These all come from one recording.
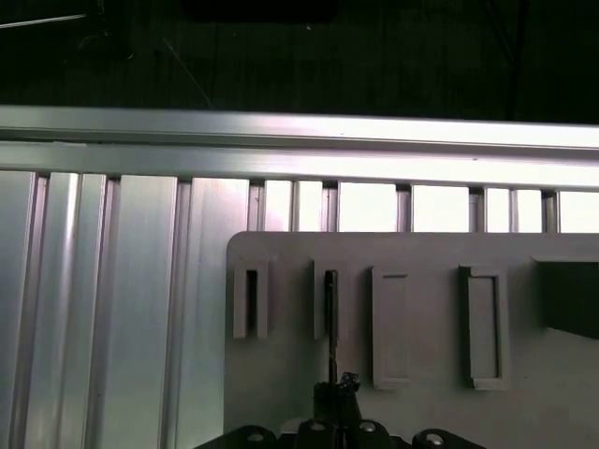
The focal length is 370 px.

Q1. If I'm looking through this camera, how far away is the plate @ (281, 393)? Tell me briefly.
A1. Somewhere near 18.5 centimeters.

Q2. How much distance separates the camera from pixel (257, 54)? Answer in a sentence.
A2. I'd estimate 101.6 centimeters.

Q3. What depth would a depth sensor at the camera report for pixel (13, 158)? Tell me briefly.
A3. Estimated at 19.5 centimeters.

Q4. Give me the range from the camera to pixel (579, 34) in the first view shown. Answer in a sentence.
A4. Its depth is about 103.6 centimeters.

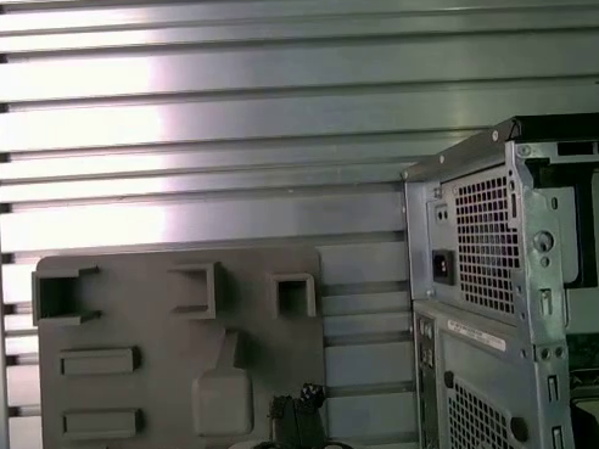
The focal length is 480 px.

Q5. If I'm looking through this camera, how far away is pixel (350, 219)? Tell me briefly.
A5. Estimated at 38.6 centimeters.

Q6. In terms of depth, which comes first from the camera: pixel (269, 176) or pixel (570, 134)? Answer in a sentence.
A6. That would be pixel (570, 134).

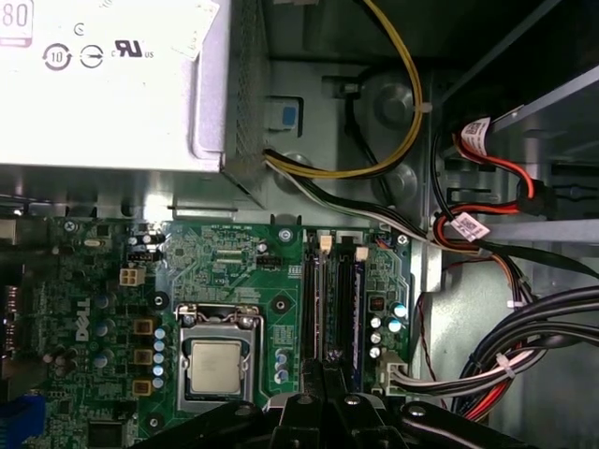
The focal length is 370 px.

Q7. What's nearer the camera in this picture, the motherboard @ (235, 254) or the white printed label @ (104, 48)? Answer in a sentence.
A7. The white printed label is nearer.

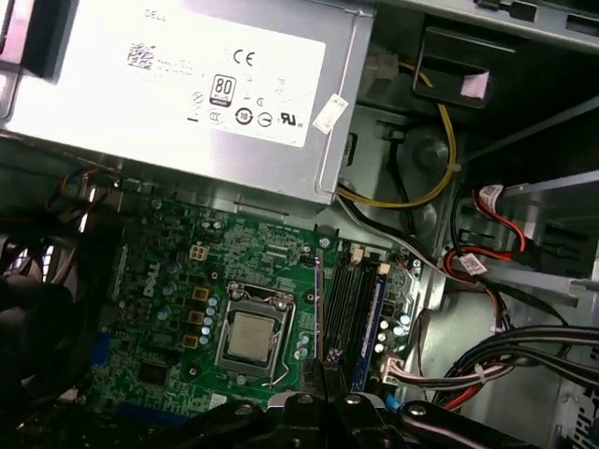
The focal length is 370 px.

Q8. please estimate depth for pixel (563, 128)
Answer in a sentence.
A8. Pixel (563, 128) sits about 18.9 centimeters away.

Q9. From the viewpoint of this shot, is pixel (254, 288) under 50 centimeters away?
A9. Yes.

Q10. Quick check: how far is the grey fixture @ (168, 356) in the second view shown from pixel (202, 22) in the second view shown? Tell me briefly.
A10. Around 26.5 centimeters, point to point.

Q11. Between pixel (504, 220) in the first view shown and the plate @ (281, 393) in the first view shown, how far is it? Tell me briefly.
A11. Around 14.9 centimeters.

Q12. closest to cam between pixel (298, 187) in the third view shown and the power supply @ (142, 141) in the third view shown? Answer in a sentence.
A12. The power supply @ (142, 141) in the third view shown is closer.

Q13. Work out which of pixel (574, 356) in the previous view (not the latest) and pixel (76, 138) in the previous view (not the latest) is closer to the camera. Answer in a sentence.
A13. Pixel (76, 138) in the previous view (not the latest) is closer.

